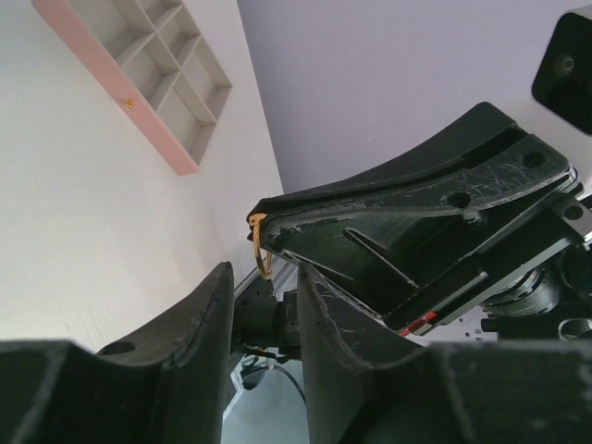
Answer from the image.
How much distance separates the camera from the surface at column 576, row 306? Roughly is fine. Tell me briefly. Approximately 10 in.
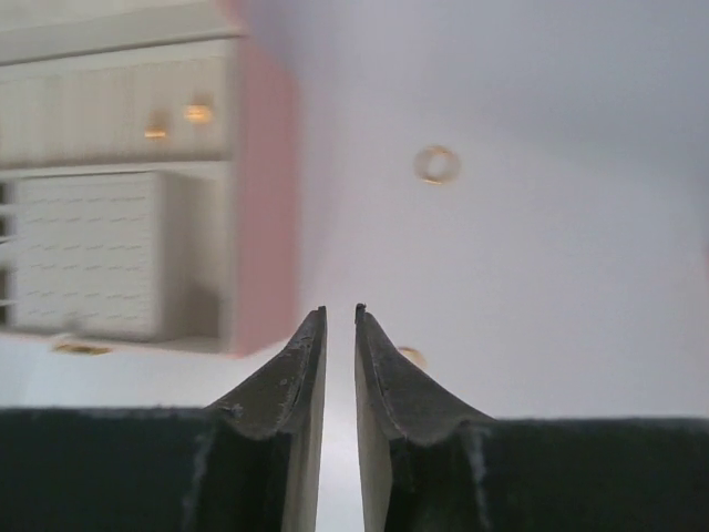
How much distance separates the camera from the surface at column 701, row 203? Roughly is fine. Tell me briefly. Approximately 10 in.
